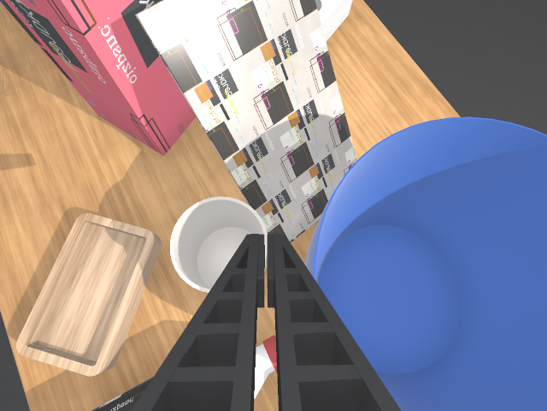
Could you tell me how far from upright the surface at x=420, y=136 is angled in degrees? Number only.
1
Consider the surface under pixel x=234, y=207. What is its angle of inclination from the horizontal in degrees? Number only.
90
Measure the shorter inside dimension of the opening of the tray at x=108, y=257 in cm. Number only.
7.3
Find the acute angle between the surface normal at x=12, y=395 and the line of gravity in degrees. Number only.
0
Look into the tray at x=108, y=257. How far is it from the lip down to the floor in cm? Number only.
1.8
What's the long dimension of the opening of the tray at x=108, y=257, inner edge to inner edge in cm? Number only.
13.1
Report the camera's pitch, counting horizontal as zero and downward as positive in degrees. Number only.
72
